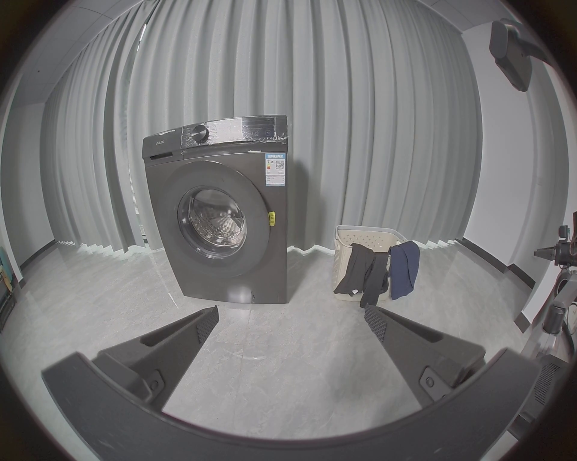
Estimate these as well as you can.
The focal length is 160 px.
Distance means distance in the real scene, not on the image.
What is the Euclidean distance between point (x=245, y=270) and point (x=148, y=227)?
around 118.3 cm
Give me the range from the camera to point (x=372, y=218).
around 119.2 cm
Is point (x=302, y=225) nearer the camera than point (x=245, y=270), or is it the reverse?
point (x=245, y=270)
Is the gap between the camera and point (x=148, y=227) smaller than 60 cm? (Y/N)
N
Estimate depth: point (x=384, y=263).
around 61.3 cm
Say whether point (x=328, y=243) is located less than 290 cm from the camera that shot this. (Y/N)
Y
